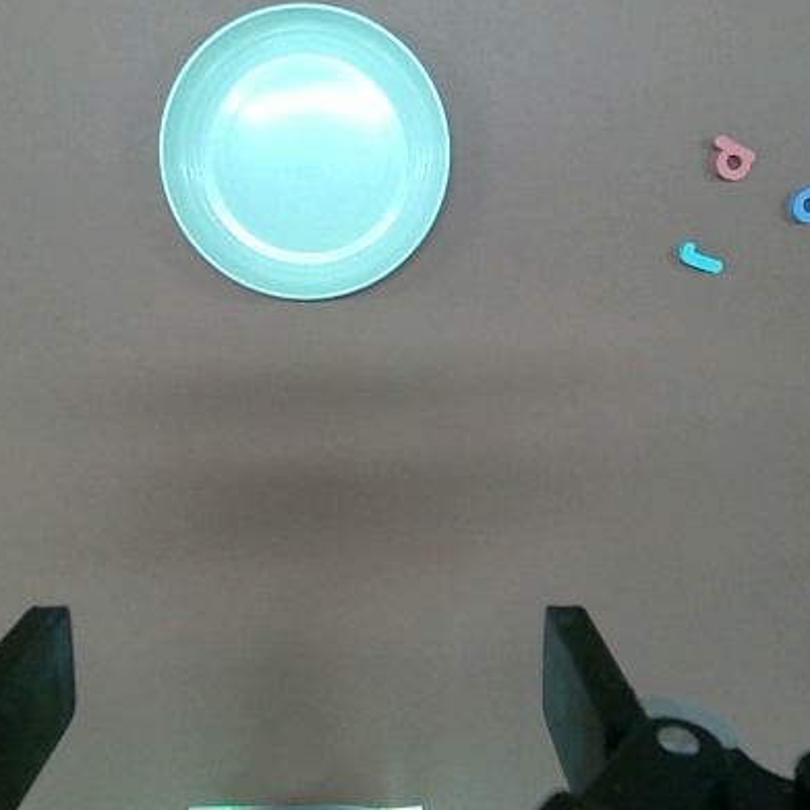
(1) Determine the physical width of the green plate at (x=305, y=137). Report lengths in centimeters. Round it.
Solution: 20
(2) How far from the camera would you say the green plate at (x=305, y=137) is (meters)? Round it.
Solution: 0.56
